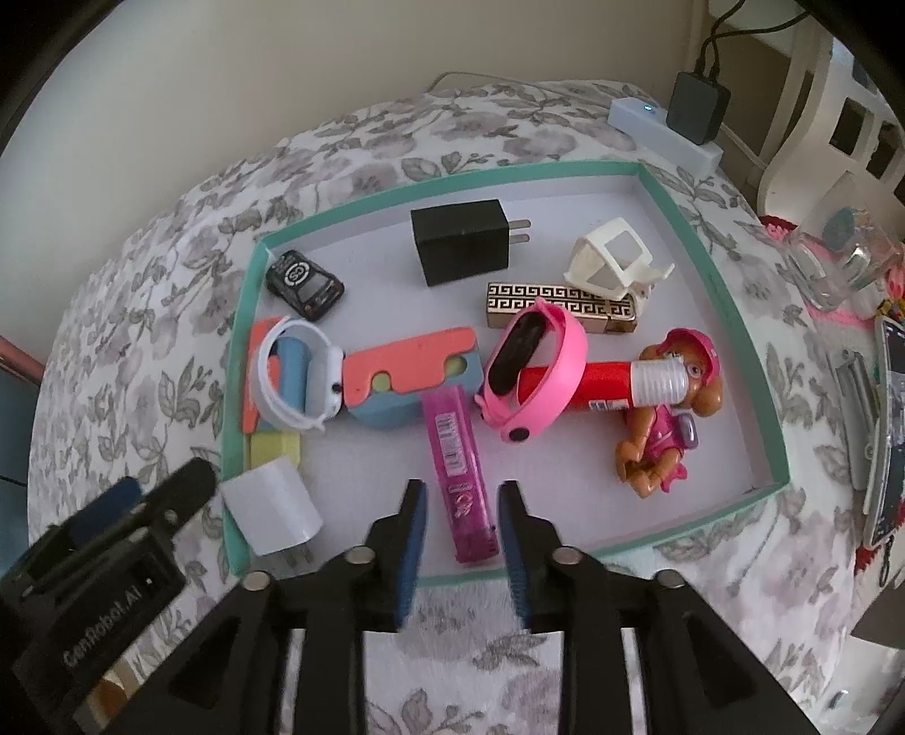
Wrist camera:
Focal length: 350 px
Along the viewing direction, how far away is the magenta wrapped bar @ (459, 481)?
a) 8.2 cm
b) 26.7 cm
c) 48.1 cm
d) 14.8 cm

d

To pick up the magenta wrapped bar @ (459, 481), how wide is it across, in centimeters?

2.0 cm.

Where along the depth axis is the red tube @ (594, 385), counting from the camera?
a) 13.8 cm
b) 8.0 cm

a

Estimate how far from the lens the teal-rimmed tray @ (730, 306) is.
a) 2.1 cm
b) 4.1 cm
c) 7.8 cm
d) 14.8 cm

d

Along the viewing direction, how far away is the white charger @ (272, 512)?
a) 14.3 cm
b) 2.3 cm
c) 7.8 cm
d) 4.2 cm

a

